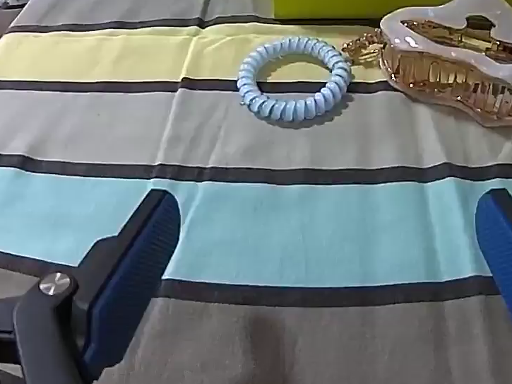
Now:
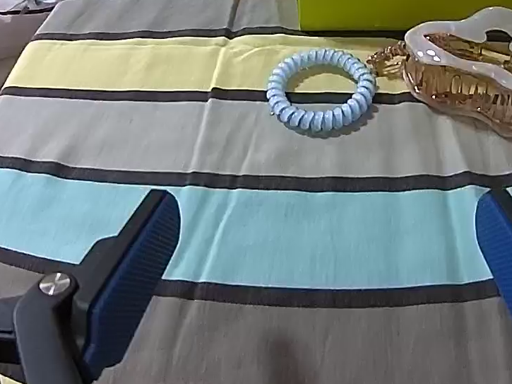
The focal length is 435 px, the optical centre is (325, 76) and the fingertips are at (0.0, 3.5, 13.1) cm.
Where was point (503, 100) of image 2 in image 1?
[484, 89]
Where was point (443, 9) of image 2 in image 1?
out of view
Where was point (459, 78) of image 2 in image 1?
[437, 65]
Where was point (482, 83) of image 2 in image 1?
[462, 70]
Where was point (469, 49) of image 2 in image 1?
[448, 36]
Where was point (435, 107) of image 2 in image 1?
[412, 96]
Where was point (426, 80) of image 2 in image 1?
[403, 67]
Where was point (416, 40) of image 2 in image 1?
[393, 27]
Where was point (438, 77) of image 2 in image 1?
[415, 64]
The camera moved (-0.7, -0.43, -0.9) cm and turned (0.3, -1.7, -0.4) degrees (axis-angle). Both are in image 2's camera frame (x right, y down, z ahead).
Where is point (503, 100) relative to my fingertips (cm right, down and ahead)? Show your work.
Match in image 1: (484, 89)
Lens distortion: too large to triangulate
Depth by eye ≈ 19.1 cm
Right of the camera ≈ 8.3 cm
Down from the camera ≈ 1.1 cm
Offset = (right, down, depth) - fingertips = (8.3, 1.1, 19.1) - (0.0, 3.5, 13.1) = (8.3, -2.4, 6.0) cm
Between the fingers? no
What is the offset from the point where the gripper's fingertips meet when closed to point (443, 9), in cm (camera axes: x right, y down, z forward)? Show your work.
Match in image 1: out of view, so can't triangulate
Depth by eye ≈ 24.6 cm
Right of the camera ≈ 6.9 cm
Down from the camera ≈ -3.9 cm
Offset = (right, down, depth) - fingertips = (6.9, -3.9, 24.6) - (0.0, 3.5, 13.1) = (6.9, -7.4, 11.5) cm
Between the fingers? no
